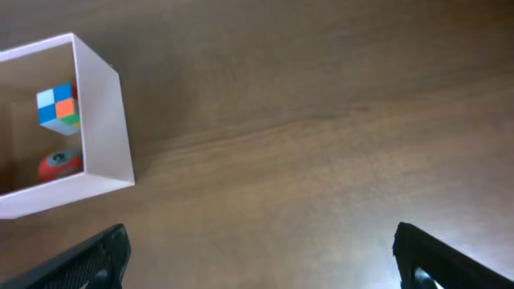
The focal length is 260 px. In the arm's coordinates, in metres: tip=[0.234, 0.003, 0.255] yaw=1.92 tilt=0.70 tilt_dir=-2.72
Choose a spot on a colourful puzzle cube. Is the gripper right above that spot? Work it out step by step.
Colourful puzzle cube: at (58, 104)
Spot straight below the gripper: (267, 221)
Offset right in the image ≈ -0.288 m
Offset up in the image ≈ 0.152 m
Image right, in the arm's axes = (cos(yaw), sin(yaw)) = (cos(1.92), sin(1.92)) = (-0.342, 0.940)
Image up, in the arm's axes = (-sin(yaw), cos(yaw)) = (-0.940, -0.342)
Move = offset right × image right + offset up × image up = -0.288 × (-0.342, 0.940) + 0.152 × (-0.940, -0.342) = (-0.044, -0.323) m
New position = tip + move = (0.234, 0.003) + (-0.044, -0.323) = (0.190, -0.320) m
Distance to move = √((-0.044)² + (-0.323)²) = 0.326 m
Lined up (within 0.02 m)? 0.326 ≥ 0.02, so no
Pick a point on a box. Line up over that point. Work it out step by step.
Box: at (43, 64)
Spot straight below the gripper: (267, 221)
Offset right in the image ≈ -0.308 m
Offset up in the image ≈ 0.206 m
Image right, in the arm's axes = (cos(yaw), sin(yaw)) = (cos(1.92), sin(1.92)) = (-0.342, 0.940)
Image up, in the arm's axes = (-sin(yaw), cos(yaw)) = (-0.940, -0.342)
Move = offset right × image right + offset up × image up = -0.308 × (-0.342, 0.940) + 0.206 × (-0.940, -0.342) = (-0.088, -0.360) m
New position = tip + move = (0.234, 0.003) + (-0.088, -0.360) = (0.146, -0.357) m
Distance to move = √((-0.088)² + (-0.360)²) = 0.371 m
Lined up to begin with (within 0.02 m)? 0.371 ≥ 0.02, so no
